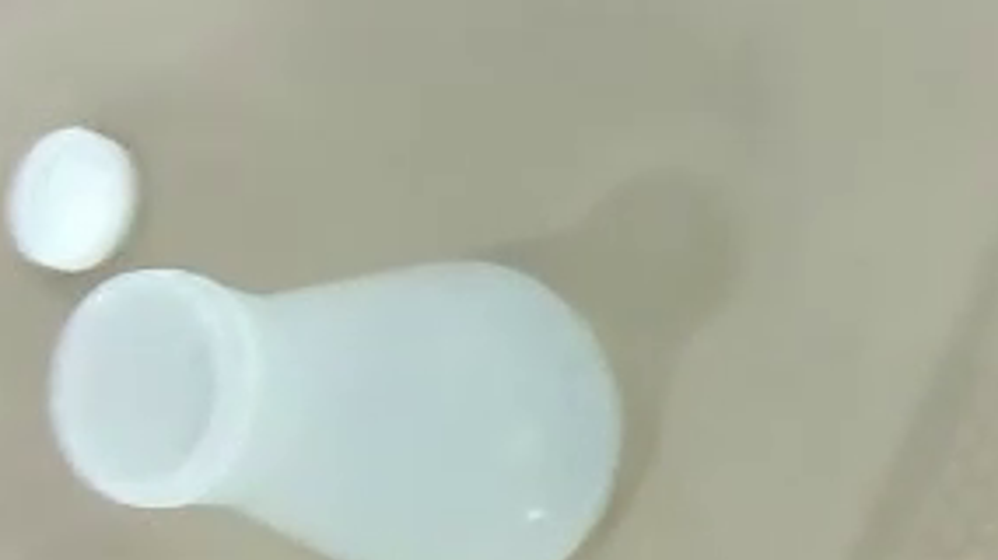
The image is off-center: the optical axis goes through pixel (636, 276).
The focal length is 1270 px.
In meters, what is the displacement from the camera's optical center to the translucent white conical flask? Use the axes x forward, y right, z down.
=> (0.273, -0.060, 0.034)
